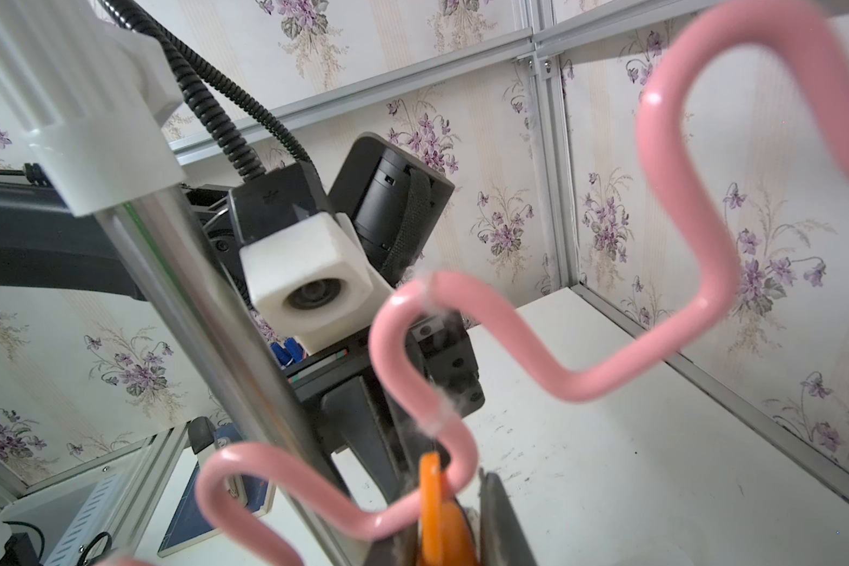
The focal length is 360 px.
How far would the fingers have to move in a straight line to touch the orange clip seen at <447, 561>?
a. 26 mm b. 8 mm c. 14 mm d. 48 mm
a. 26 mm
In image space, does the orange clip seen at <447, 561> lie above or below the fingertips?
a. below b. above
a. below
